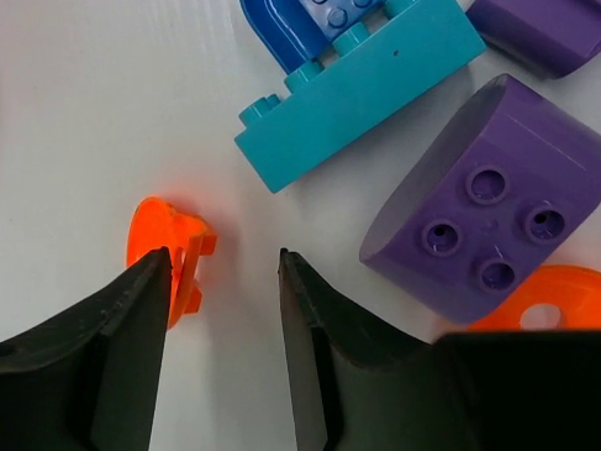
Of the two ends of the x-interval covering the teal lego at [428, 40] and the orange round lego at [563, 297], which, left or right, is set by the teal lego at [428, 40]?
left

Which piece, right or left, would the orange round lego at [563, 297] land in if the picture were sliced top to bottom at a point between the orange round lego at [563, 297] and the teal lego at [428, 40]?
right

